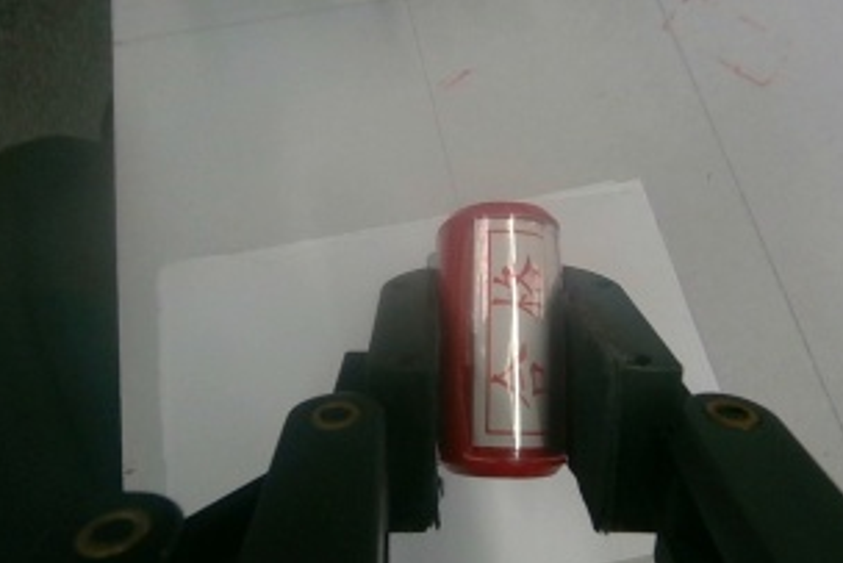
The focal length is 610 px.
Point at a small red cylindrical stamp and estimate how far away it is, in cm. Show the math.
Location: (500, 339)
Opposite edges: (499, 203), (503, 475)
Span in the image = sqrt((503 - 499)^2 + (475 - 203)^2) = 272 px
Real span ≈ 4.3 cm
Depth = focal length * real span / span in the image = 610 * 4.3 / 272 = 9.6 cm
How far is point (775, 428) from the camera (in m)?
0.068
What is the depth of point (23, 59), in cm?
91.2
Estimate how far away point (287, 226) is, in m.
0.188
